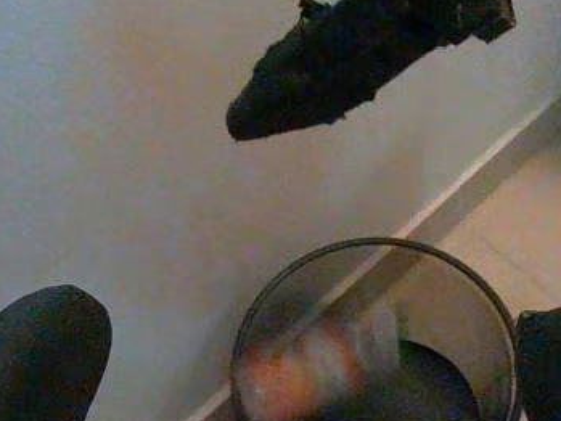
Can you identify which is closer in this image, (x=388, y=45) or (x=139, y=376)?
(x=388, y=45)

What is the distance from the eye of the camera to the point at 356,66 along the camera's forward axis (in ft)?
0.61

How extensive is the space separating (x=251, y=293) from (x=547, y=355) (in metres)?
0.57

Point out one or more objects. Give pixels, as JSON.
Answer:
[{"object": "bottle", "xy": [306, 367]}]

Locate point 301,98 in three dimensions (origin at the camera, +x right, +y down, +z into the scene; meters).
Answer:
(0.006, -0.032, 0.196)

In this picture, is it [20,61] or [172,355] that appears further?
[172,355]

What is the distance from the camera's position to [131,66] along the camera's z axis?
15.25 inches

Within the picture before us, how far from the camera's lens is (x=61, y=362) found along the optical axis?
0.08m

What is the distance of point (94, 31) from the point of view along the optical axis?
0.36 m

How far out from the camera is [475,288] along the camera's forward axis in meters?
0.63

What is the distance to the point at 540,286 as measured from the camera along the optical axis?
865 millimetres

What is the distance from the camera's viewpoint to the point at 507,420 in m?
0.62

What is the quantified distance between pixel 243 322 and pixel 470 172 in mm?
380

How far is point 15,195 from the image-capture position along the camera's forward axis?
38.5 centimetres

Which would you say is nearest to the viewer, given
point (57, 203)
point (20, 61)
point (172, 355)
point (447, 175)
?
point (20, 61)

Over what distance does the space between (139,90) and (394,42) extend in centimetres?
25.4

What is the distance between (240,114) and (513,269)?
753mm

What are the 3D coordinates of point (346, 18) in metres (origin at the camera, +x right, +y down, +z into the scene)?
(0.017, -0.050, 0.181)
